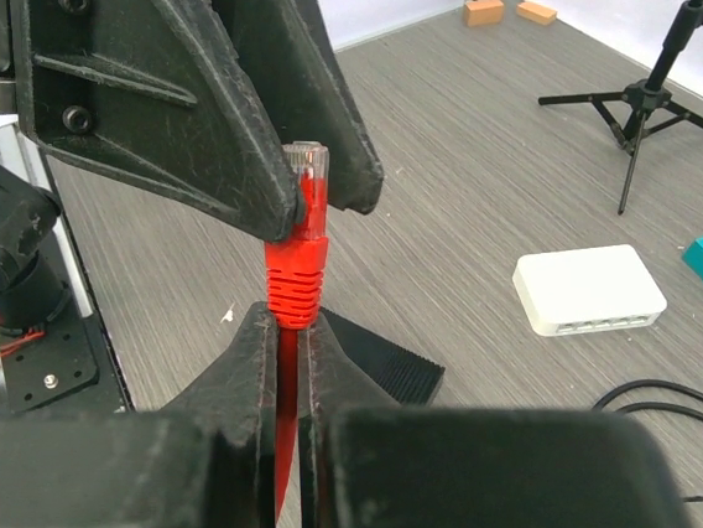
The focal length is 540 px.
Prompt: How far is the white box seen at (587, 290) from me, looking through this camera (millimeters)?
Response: Approximately 435 millimeters.

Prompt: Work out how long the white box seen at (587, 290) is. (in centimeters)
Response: Estimated 10.8 centimeters.

